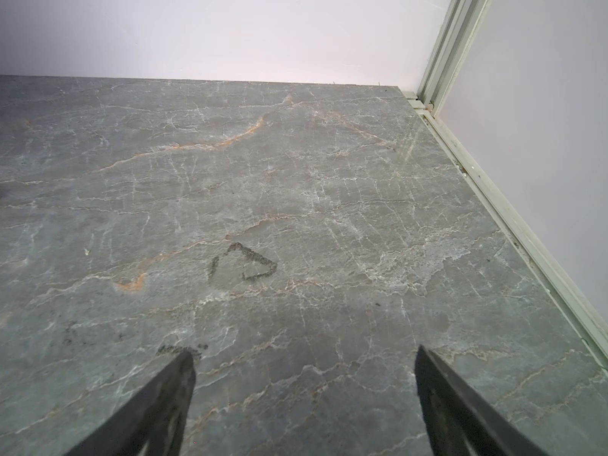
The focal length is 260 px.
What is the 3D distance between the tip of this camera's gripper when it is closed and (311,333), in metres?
0.07

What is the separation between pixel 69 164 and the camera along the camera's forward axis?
0.24 meters

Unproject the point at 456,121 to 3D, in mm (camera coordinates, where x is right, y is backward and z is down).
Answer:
(235, -391, -153)

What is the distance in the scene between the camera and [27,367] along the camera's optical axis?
0.476 feet

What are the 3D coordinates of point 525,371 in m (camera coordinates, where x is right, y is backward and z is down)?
(0.138, -0.161, 0.083)

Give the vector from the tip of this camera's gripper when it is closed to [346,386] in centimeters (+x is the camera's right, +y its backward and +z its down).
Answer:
(2.4, -5.4, 3.7)

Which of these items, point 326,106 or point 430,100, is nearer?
point 326,106

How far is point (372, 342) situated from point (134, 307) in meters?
0.16

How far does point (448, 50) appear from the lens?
0.38 metres

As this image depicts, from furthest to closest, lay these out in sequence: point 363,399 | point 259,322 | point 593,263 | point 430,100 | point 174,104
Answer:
point 430,100 > point 174,104 > point 593,263 > point 259,322 > point 363,399

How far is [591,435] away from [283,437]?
0.17 metres

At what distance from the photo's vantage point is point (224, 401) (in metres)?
0.14

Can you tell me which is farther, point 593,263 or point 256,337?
point 593,263

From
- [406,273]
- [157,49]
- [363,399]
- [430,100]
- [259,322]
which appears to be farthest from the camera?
[430,100]

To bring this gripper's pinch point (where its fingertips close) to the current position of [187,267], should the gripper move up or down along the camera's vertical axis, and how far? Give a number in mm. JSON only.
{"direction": "up", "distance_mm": 22}

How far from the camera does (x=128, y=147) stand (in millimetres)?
267

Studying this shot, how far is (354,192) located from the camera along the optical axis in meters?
0.25

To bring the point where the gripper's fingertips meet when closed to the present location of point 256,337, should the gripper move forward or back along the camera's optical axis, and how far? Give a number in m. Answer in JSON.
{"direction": "forward", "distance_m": 0.067}

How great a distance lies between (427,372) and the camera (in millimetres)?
85

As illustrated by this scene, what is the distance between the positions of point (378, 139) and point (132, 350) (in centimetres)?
29.9

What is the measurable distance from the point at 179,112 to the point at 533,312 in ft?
1.29

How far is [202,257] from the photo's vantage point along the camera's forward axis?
195mm

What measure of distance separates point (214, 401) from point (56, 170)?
0.828 ft

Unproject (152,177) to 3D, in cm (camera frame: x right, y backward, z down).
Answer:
(-14.5, -24.2, -4.5)

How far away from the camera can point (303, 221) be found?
0.732 ft

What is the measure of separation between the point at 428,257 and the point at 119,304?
22.7cm

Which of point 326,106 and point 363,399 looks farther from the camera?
point 326,106
